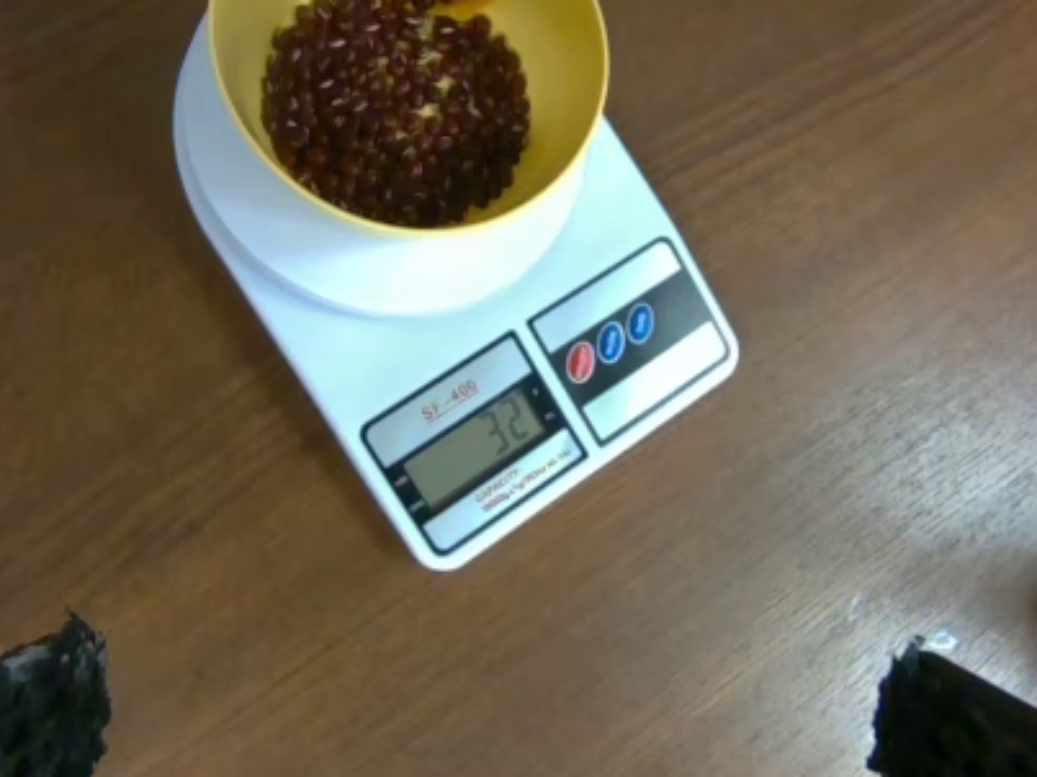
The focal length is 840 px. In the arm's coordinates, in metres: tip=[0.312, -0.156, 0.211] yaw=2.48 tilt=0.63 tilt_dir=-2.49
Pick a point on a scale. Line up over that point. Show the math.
Scale: at (672, 237)
Spot straight below the gripper: (388, 573)
Offset right in the picture ≈ 0.105 m
Offset up in the picture ≈ 0.131 m
Picture right, in the arm's axes = (cos(yaw), sin(yaw)) = (cos(2.48), sin(2.48)) = (-0.789, 0.614)
Picture up, in the arm's axes = (-sin(yaw), cos(yaw)) = (-0.614, -0.789)
Move = offset right × picture right + offset up × picture up = 0.105 × (-0.789, 0.614) + 0.131 × (-0.614, -0.789) = (-0.163, -0.039) m
Goal = tip + move = (0.312, -0.156) + (-0.163, -0.039) = (0.149, -0.195) m
Length of the move = √((-0.163)² + (-0.039)²) = 0.168 m
Lined up before the move (within 0.02 m)? 0.168 ≥ 0.02, so no
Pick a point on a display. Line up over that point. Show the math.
Display: at (482, 446)
Spot straight below the gripper: (388, 573)
Offset right in the picture ≈ 0.031 m
Offset up in the picture ≈ 0.046 m
Picture right, in the arm's axes = (cos(yaw), sin(yaw)) = (cos(2.48), sin(2.48)) = (-0.789, 0.614)
Picture up, in the arm's axes = (-sin(yaw), cos(yaw)) = (-0.614, -0.789)
Move = offset right × picture right + offset up × picture up = 0.031 × (-0.789, 0.614) + 0.046 × (-0.614, -0.789) = (-0.053, -0.017) m
Goal = tip + move = (0.312, -0.156) + (-0.053, -0.017) = (0.259, -0.173) m
Length of the move = √((-0.053)² + (-0.017)²) = 0.056 m
Lined up before the move (within 0.02 m)? 0.056 ≥ 0.02, so no
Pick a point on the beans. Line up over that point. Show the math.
Beans: at (394, 99)
Spot straight below the gripper: (388, 573)
Offset right in the picture ≈ -0.006 m
Offset up in the picture ≈ 0.160 m
Picture right, in the arm's axes = (cos(yaw), sin(yaw)) = (cos(2.48), sin(2.48)) = (-0.789, 0.614)
Picture up, in the arm's axes = (-sin(yaw), cos(yaw)) = (-0.614, -0.789)
Move = offset right × picture right + offset up × picture up = -0.006 × (-0.789, 0.614) + 0.160 × (-0.614, -0.789) = (-0.094, -0.130) m
Goal = tip + move = (0.312, -0.156) + (-0.094, -0.130) = (0.218, -0.286) m
Length of the move = √((-0.094)² + (-0.130)²) = 0.160 m
Lined up before the move (within 0.02 m)? 0.160 ≥ 0.02, so no
